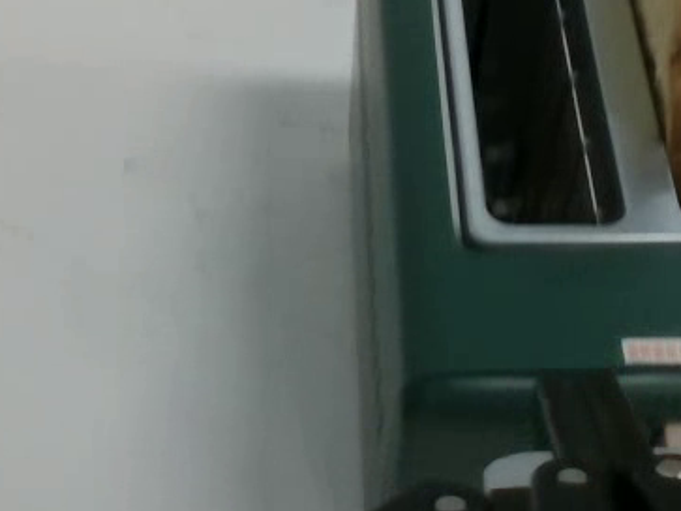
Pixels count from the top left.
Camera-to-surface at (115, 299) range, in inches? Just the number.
18.3
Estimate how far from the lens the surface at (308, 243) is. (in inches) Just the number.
19.1
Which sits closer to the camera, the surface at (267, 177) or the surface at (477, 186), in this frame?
surface at (477, 186)
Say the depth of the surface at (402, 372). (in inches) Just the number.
10.2
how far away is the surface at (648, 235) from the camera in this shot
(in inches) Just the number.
10.9
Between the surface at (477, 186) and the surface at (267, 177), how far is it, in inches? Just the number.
9.1
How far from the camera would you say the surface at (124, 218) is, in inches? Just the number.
19.3
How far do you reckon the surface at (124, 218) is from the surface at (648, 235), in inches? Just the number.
10.7
